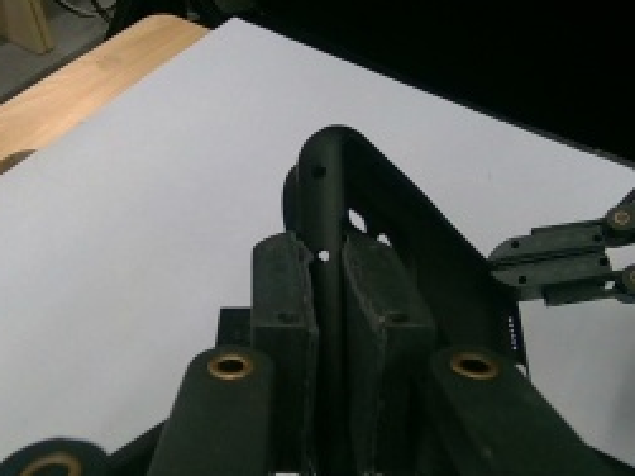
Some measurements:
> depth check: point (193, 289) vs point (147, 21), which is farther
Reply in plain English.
Farther: point (147, 21)
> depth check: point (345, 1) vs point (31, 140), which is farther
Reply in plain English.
Farther: point (345, 1)
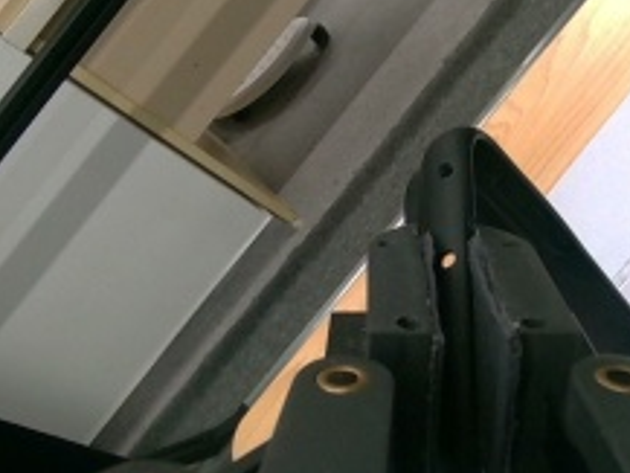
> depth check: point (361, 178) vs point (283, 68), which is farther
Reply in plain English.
Farther: point (283, 68)
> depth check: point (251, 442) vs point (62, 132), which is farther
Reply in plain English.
Farther: point (62, 132)
